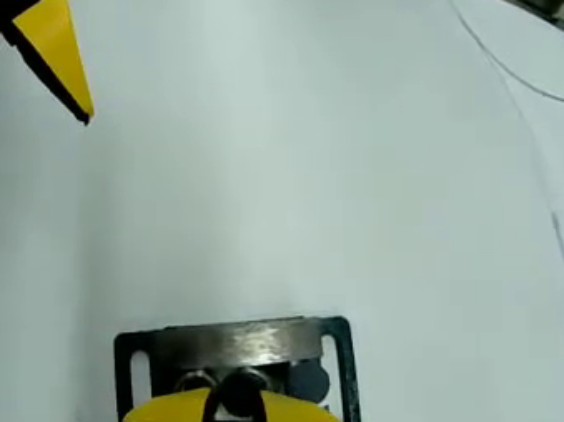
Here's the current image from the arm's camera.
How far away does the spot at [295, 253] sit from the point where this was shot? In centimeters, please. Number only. 22.0
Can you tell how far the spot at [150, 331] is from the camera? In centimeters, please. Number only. 18.0
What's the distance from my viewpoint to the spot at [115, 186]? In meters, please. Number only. 0.218
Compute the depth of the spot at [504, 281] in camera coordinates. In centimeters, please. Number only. 24.0
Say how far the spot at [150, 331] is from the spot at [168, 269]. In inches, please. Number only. 1.5
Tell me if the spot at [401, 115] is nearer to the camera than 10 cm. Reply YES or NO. NO.
